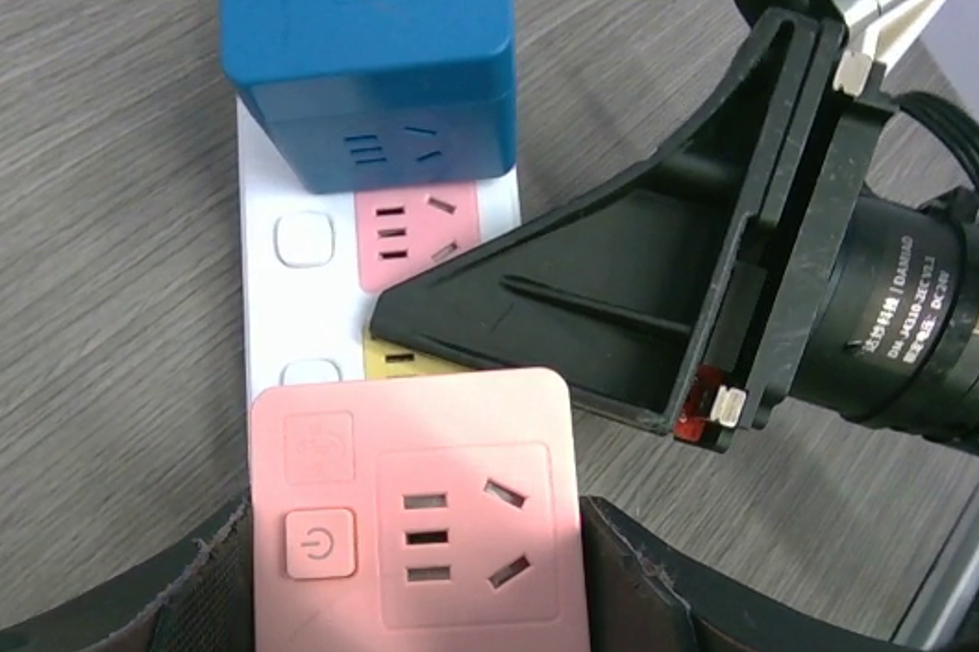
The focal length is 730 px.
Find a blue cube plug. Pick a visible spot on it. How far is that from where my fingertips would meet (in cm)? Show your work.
Where the fingertips would meet: pixel (427, 509), depth ~ 14.9 cm
Blue cube plug: pixel (378, 75), depth ~ 14.9 cm
Forward = object depth - fingertip depth = 14.9 - 14.9 = 0.0 cm
Right of the fingertips ~ -1.0 cm
Down from the fingertips ~ -8.9 cm
Distance = sqrt(forward**2 + right**2 + down**2) = sqrt(0.0**2 + (-1.0)**2 + (-8.9)**2) = 9.0 cm
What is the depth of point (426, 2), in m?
0.15
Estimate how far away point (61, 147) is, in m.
0.21
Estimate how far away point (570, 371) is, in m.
0.17
